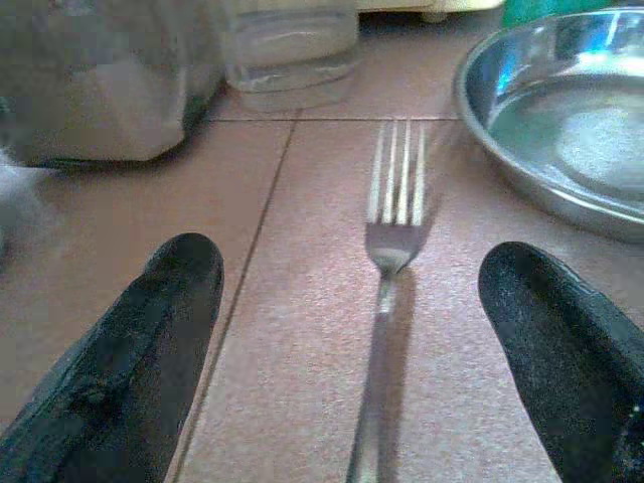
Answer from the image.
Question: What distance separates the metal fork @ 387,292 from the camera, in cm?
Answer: about 14.9 cm

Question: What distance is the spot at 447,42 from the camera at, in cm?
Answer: about 25.7 cm

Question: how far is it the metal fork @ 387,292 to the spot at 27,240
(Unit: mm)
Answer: about 171 mm

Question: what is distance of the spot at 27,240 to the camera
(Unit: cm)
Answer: about 19.0 cm

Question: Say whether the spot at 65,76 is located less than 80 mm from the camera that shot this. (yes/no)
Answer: no

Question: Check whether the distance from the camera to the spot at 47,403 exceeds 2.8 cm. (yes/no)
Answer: yes

